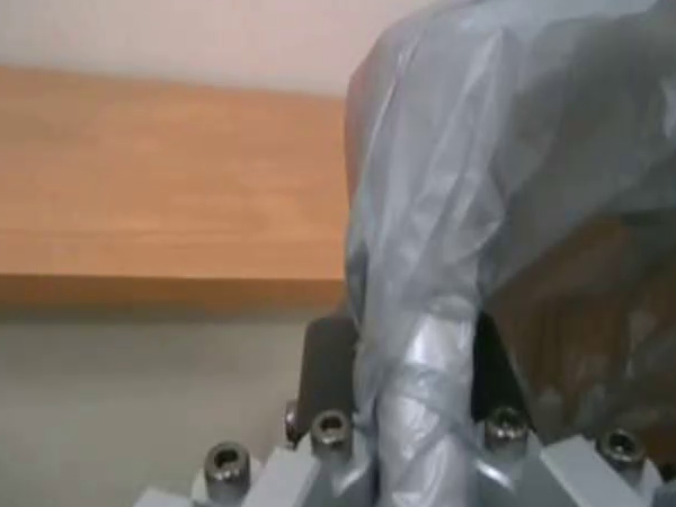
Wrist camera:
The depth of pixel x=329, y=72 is 62.6 centimeters.
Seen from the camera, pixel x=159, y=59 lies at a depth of 58.2 centimeters.
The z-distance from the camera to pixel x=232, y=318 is 32.7 centimeters.
